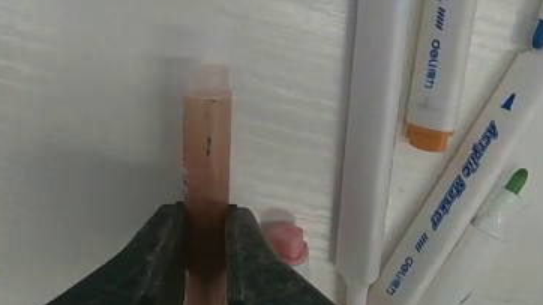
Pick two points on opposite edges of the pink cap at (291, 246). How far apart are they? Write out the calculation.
Actual size ≈ 1.2 cm
Opposite edges: (279, 223), (300, 263)
Apparent size = √((300 - 279)² + (263 - 223)²) = 45 px
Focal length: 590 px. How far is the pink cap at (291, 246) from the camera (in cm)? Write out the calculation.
Depth = focal length × actual size / apparent size = 590 × 1.2 / 45 = 15.7 cm
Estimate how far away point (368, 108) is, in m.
0.15
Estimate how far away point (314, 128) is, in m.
0.15
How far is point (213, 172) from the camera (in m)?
0.14
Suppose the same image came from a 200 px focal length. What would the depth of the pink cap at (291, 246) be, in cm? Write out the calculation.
Depth = focal length × actual size / apparent size = 200 × 1.2 / 45 = 5.3 cm
